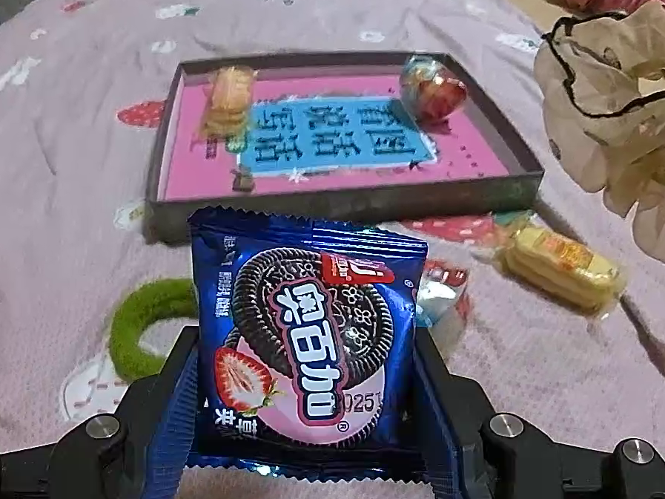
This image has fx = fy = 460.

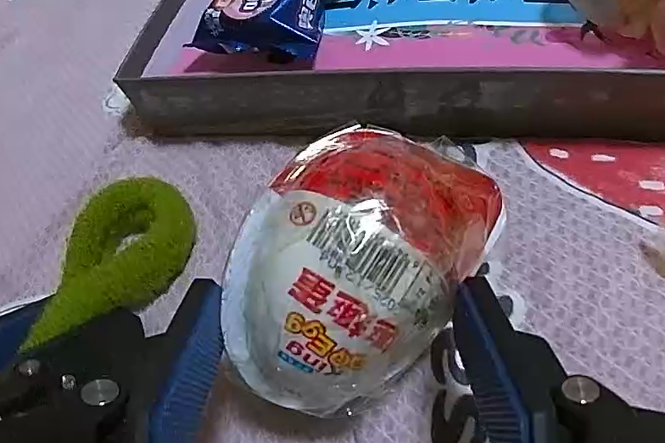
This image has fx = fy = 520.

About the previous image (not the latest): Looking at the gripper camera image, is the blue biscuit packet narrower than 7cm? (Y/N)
Y.
